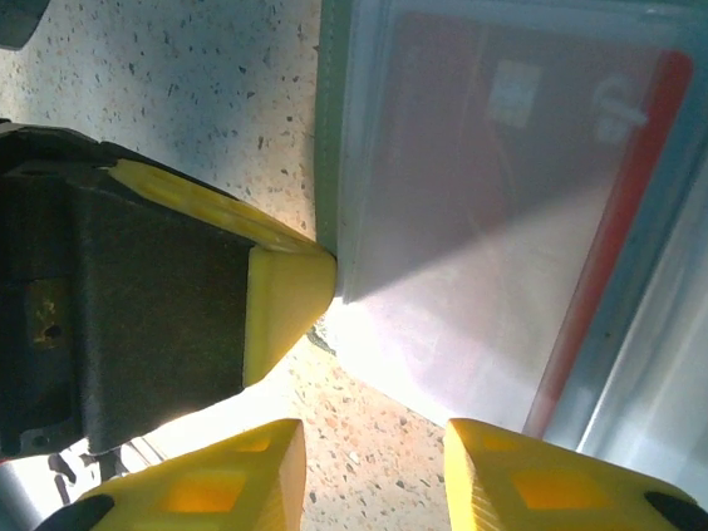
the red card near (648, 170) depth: 8 cm.
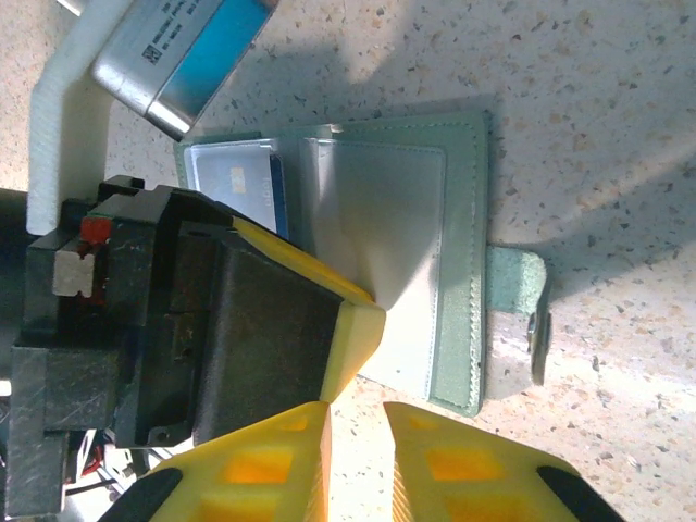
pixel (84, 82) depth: 10 cm.
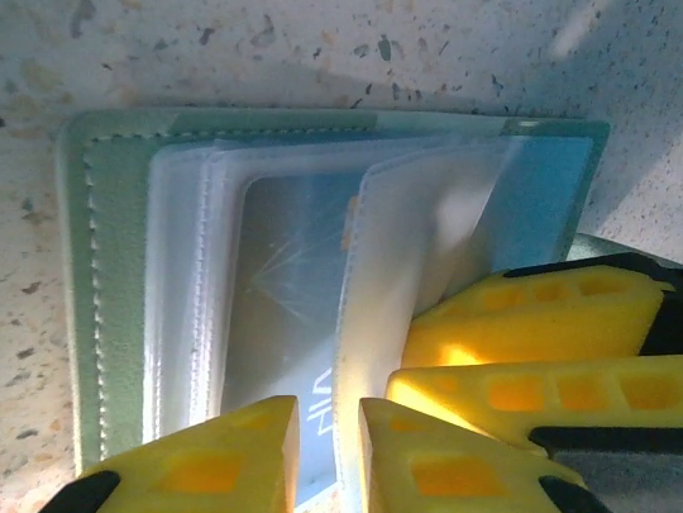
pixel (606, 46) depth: 15 cm.
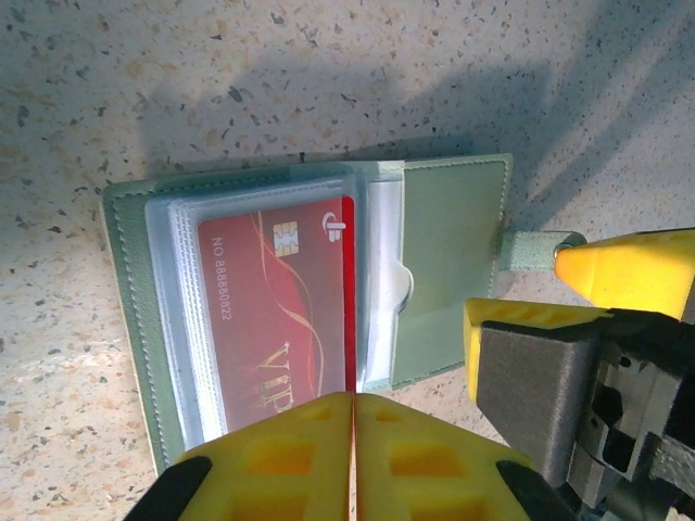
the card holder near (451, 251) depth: 19 cm.
